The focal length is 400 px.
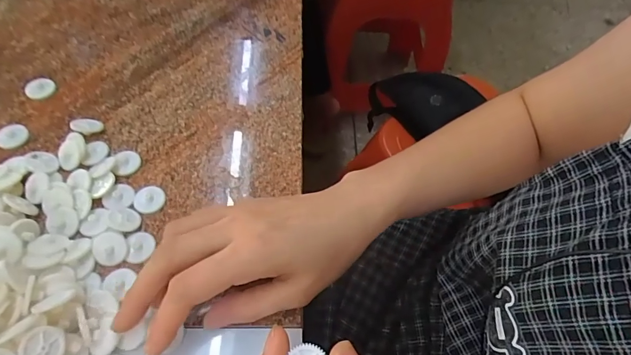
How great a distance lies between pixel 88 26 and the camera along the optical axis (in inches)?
15.20

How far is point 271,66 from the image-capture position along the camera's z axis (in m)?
0.376

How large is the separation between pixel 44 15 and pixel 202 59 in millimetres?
167

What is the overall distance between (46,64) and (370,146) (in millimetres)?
509

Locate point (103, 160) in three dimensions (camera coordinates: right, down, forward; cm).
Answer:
(-16.1, -1.3, 30.0)

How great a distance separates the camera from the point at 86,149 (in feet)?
0.978

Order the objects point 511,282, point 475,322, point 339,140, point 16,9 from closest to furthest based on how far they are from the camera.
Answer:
point 511,282 < point 475,322 < point 16,9 < point 339,140

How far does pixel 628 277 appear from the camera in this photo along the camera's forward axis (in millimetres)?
176

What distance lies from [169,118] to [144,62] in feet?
0.244

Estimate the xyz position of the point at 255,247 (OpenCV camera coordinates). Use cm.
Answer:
(-3.3, 3.9, 21.7)

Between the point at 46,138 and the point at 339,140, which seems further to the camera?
the point at 339,140

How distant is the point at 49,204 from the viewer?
27.3 centimetres

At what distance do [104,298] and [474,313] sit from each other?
0.832 feet

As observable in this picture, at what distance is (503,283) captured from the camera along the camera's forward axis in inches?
8.81

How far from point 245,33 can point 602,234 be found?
1.112 feet

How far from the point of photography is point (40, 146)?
1.014 feet

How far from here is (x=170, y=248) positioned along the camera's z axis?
0.723ft

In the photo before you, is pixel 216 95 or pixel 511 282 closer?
pixel 511 282

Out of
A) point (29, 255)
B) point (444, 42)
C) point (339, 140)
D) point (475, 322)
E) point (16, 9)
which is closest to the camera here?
point (29, 255)

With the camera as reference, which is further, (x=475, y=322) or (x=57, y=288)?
(x=475, y=322)

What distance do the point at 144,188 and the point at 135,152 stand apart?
0.124 feet

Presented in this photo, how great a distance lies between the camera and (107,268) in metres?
0.263

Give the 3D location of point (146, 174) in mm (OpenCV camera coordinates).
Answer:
(-130, -2, 304)
